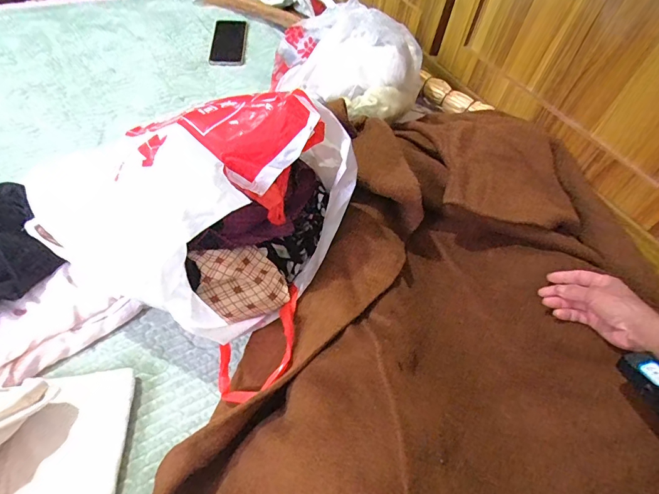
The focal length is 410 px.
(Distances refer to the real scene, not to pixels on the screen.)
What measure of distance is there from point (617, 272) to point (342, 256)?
0.462 m

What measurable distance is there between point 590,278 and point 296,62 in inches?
22.30

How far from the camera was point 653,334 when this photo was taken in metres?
0.433

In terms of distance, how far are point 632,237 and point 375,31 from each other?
52.1 cm

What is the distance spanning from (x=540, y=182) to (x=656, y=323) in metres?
0.294

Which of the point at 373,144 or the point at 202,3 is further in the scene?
the point at 202,3

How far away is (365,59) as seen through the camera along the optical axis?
0.597 m

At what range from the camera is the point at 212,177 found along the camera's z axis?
0.364 meters

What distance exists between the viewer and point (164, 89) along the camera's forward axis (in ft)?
2.596

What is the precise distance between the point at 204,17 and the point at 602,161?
874mm

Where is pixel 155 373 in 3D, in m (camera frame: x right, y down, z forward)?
(-0.205, 0.149, 0.479)

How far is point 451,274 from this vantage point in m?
0.608

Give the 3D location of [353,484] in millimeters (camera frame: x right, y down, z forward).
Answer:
(18, 180, 308)

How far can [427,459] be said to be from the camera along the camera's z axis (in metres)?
0.358

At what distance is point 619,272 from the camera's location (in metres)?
0.651

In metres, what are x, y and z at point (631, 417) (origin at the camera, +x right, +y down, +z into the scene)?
(0.316, 0.179, 0.426)

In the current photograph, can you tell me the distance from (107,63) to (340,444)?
2.856ft

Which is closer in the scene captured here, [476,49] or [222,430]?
[222,430]

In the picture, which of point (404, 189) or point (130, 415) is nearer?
point (130, 415)

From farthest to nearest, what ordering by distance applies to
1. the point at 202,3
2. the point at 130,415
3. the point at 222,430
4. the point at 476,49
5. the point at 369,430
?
the point at 202,3, the point at 476,49, the point at 130,415, the point at 222,430, the point at 369,430

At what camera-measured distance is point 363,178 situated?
0.534 m

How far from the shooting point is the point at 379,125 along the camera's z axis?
58.1 cm

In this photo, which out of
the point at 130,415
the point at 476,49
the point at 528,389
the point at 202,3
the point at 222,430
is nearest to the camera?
the point at 222,430
